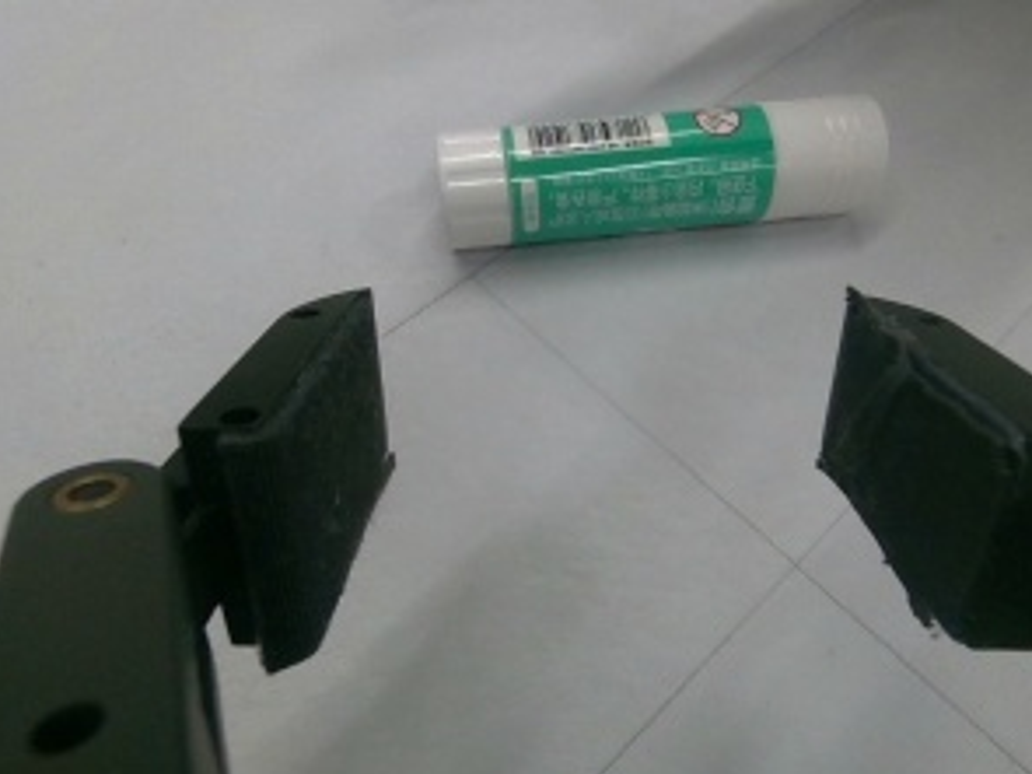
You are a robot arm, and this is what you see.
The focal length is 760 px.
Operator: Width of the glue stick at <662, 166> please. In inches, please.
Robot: 0.9 in
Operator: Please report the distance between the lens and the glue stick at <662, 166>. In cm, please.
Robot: 15.8 cm
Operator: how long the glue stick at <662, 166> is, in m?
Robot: 0.095 m
